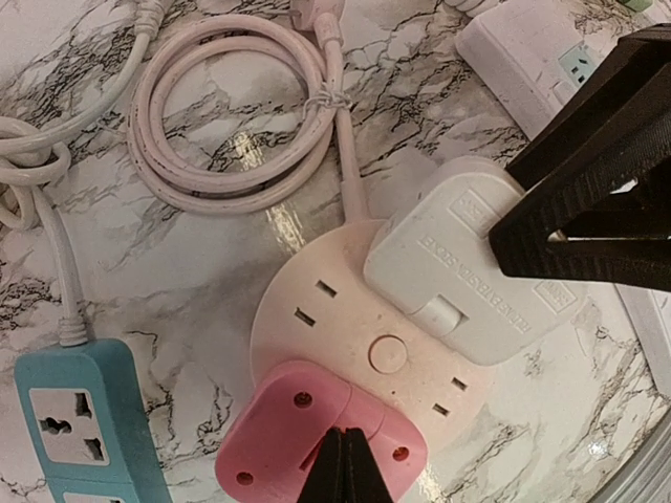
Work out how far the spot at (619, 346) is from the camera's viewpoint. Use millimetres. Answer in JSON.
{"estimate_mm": 183}
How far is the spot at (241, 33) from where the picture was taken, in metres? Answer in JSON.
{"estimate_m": 0.150}
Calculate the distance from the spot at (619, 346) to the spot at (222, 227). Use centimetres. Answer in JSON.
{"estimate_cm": 25.1}
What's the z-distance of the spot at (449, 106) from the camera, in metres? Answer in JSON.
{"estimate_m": 0.168}
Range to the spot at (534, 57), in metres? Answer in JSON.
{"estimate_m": 0.145}
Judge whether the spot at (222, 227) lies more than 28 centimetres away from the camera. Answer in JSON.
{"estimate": false}
